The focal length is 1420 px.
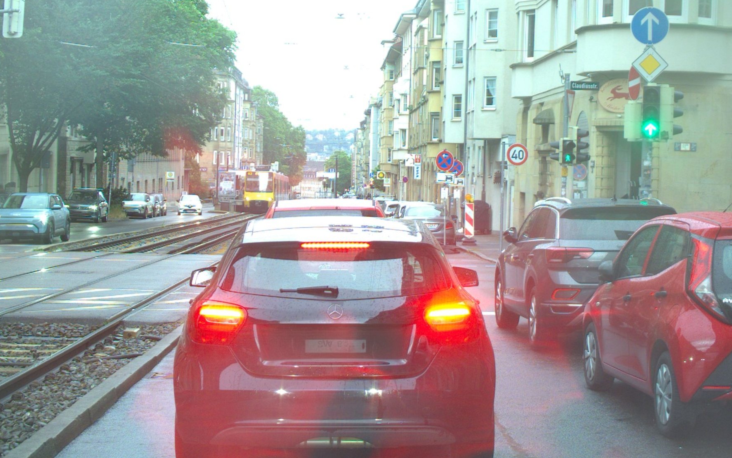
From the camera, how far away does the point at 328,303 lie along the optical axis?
7.41 meters

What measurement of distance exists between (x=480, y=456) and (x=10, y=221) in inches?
1470

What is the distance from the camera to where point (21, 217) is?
141 feet

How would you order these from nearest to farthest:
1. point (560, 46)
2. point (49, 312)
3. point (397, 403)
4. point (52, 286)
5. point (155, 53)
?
point (397, 403)
point (49, 312)
point (52, 286)
point (560, 46)
point (155, 53)

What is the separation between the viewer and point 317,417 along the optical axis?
7.36m

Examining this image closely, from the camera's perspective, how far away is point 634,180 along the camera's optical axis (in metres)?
35.5

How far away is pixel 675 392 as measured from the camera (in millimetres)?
9123

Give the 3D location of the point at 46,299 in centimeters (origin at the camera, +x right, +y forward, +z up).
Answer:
(-440, 1948, -96)

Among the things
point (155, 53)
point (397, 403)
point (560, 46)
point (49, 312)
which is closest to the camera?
point (397, 403)

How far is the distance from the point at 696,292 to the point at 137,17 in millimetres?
50815

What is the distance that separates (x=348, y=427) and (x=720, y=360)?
2679 mm

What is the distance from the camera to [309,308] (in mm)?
7414

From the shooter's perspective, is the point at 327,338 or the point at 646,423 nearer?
the point at 327,338

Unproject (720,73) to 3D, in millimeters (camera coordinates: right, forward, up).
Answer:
(8484, 33993, 3713)

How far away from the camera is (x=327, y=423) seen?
7.37m

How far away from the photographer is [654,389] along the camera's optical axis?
31.7 ft

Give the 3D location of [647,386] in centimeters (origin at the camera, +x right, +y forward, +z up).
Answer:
(197, 992, -110)

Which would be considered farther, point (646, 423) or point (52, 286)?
point (52, 286)

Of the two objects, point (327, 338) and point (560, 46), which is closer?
point (327, 338)

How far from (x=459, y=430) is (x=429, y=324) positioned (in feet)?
1.86

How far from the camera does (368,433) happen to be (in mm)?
7363

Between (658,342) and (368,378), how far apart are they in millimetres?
2873

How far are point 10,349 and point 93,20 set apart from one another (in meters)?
41.7
